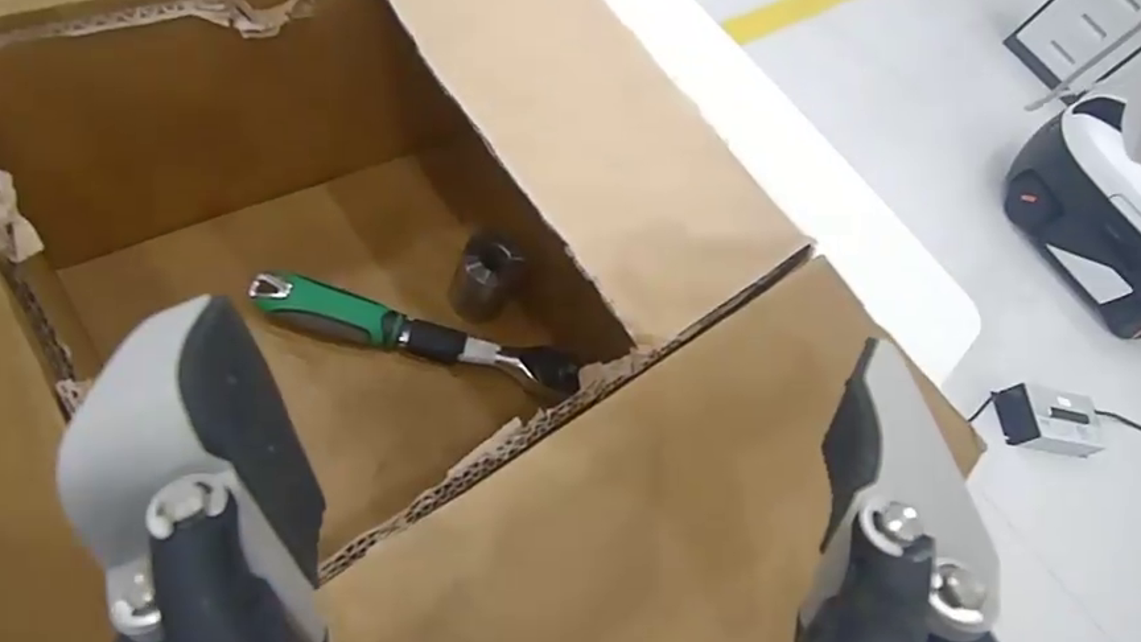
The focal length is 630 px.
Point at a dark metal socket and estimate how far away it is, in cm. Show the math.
Position in the image: (490, 274)
Edges: (468, 320), (504, 242)
Size in the image = √((504 − 468)² + (320 − 242)²) = 86 px
True size ≈ 5.5 cm
Distance from the camera = focal length × true size / size in the image = 630 × 5.5 / 86 = 40.3 cm
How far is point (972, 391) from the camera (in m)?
1.459
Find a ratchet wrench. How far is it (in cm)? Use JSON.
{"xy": [407, 332], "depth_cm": 36.8}
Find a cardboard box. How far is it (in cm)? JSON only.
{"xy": [222, 147], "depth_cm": 33.3}
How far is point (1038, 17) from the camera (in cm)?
236.3
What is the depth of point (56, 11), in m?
0.229
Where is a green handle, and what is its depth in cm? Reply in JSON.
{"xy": [328, 312], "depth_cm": 35.0}
